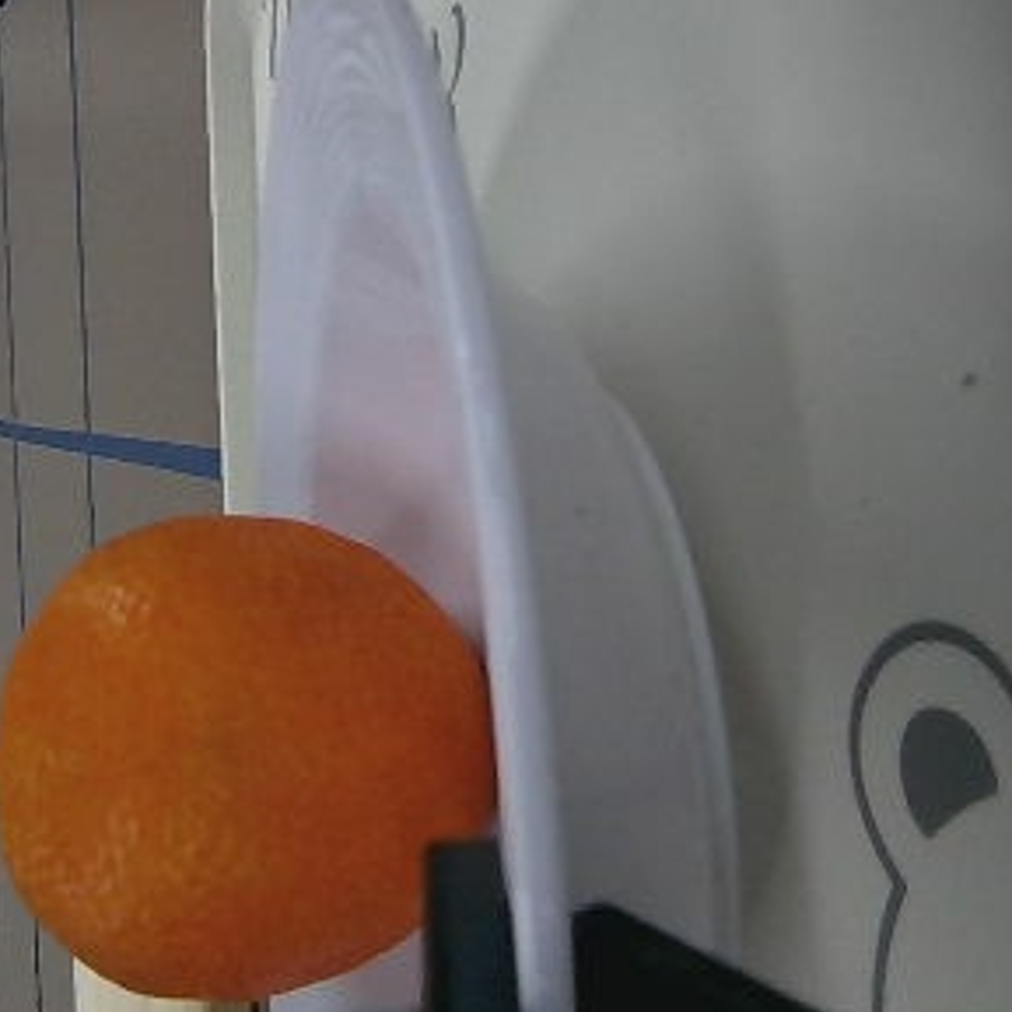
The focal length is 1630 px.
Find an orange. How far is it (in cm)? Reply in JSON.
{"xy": [239, 709], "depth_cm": 21.3}
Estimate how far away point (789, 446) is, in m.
0.21
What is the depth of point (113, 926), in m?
0.21
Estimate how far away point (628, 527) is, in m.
0.24
